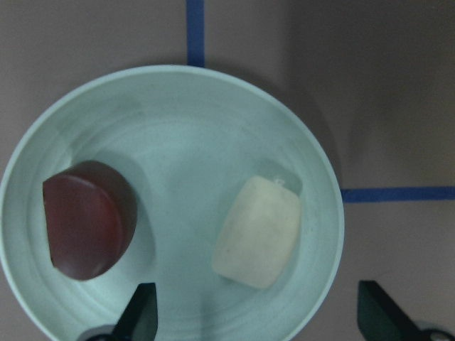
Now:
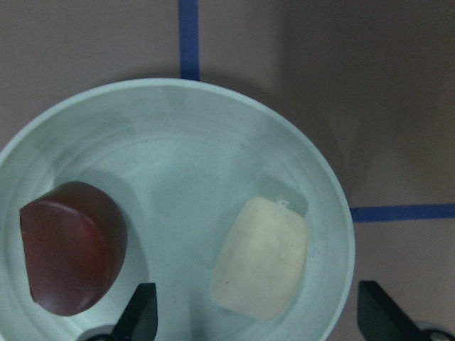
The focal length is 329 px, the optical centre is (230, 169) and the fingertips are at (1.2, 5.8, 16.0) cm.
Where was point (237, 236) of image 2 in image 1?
[237, 210]
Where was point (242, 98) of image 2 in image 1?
[243, 84]
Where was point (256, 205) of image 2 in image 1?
[255, 183]
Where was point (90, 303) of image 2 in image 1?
[103, 270]
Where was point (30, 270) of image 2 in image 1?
[51, 238]
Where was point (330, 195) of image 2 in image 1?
[323, 177]
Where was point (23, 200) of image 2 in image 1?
[44, 176]
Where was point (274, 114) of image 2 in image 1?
[273, 99]
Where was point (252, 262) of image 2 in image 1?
[251, 232]
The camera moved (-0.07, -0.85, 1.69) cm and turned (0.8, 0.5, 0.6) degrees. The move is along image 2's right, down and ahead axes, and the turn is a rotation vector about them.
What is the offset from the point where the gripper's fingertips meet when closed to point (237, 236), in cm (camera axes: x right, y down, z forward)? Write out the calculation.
In image 1: (237, 210)
Lens distortion: small
Without the rotation = (237, 210) rotated by (-0.8, -0.5, -0.6) degrees = (235, 215)
Shift in y = 215 - 236 = -21 px
Pixels from centre = 215 - 169 = 46 px
Depth = (focal length · move down - pixels from centre · move ahead) / shift = (329 · (-0.85) - 46 · 1.69) / (-21) = (-279.65 - 77.74) / (-21) = -357.39 / (-21) = 17.0 cm
Right of the camera = (x - centre x) · depth / focal length = (237 - 230) · 17.0 / 329 = 0.4 cm
Down from the camera = (y - centre y) · depth / focal length = (236 - 169) · 17.0 / 329 = 3.5 cm
From the fingertips = (right, down, depth) - fingertips = (0.4, 3.5, 17.0) - (1.2, 5.8, 16.0) = (-0.8, -2.3, 1.0) cm
Between the fingers? no
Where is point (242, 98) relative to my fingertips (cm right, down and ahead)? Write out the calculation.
In image 1: (243, 84)
Lens distortion: small
Without the rotation = (243, 84) rotated by (-0.8, -0.5, -0.6) degrees = (239, 89)
Shift in y = 89 - 98 = -9 px, too small to triangulate
Estimated depth ≈ 15.6 cm
Right of the camera = (x - centre x) · depth / focal length = (242 - 230) · 15.6 / 329 = 0.6 cm
Down from the camera = (y - centre y) · depth / focal length = (98 - 169) · 15.6 / 329 = -3.4 cm
From the fingertips = (right, down, depth) - fingertips = (0.6, -3.4, 15.6) - (1.2, 5.8, 16.0) = (-0.6, -9.2, -0.4) cm
Between the fingers? no
